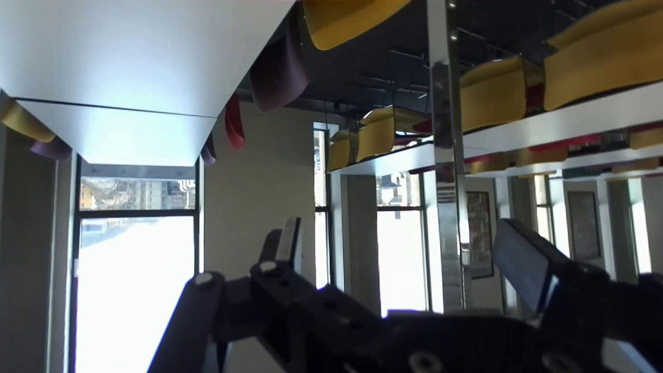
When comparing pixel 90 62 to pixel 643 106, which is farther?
pixel 643 106

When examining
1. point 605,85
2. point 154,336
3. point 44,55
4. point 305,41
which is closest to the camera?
point 44,55

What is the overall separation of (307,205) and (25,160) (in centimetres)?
242.2

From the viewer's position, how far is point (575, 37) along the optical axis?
166.5cm

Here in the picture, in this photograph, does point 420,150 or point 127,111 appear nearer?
point 127,111

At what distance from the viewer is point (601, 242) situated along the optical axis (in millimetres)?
6341

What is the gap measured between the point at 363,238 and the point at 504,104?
244.1cm

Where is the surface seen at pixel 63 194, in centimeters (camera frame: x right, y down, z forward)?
(-217.0, 7.0, 293.1)

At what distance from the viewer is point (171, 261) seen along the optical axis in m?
3.343

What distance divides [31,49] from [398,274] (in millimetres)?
4307

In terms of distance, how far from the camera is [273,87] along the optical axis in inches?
55.78

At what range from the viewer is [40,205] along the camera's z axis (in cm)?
281.1

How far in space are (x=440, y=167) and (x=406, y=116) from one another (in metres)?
2.366

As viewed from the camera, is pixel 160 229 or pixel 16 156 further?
pixel 160 229

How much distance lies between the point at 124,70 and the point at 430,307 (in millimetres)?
4585

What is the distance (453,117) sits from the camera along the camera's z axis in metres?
0.402

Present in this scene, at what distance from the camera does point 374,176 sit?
4.125m

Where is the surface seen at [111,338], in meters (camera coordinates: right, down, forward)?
(-1.864, 1.321, 3.083)

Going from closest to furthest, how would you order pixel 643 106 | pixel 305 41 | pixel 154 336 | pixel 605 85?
pixel 605 85 < pixel 643 106 < pixel 305 41 < pixel 154 336

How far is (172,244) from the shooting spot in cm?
336.6

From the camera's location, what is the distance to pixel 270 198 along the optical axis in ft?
11.850

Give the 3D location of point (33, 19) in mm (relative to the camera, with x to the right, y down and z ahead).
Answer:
(-695, -395, 844)

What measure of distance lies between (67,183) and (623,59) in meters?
3.696
